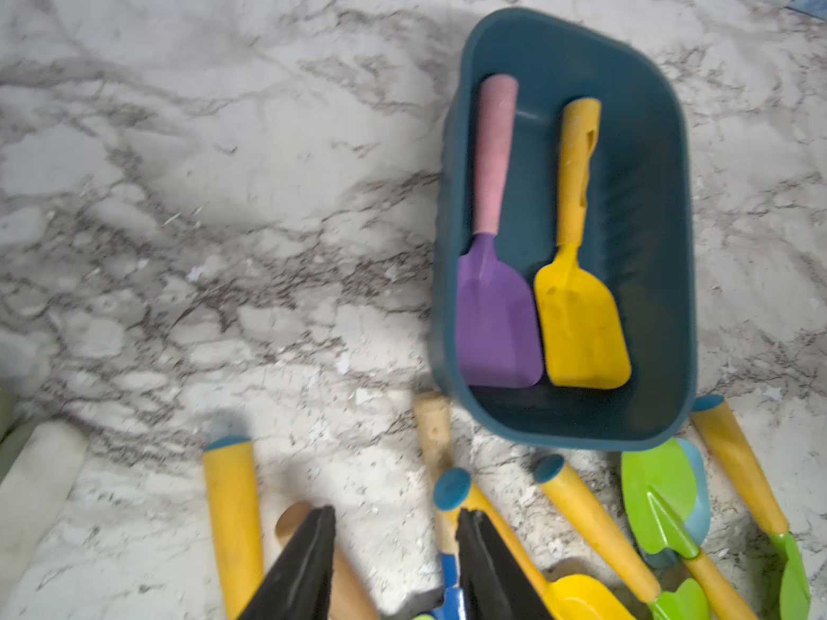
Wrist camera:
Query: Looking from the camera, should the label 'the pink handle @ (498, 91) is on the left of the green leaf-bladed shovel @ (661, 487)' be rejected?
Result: No.
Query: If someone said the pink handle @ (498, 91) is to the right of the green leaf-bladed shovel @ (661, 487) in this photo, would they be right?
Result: No.
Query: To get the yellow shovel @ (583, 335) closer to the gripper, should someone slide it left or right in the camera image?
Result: Left.
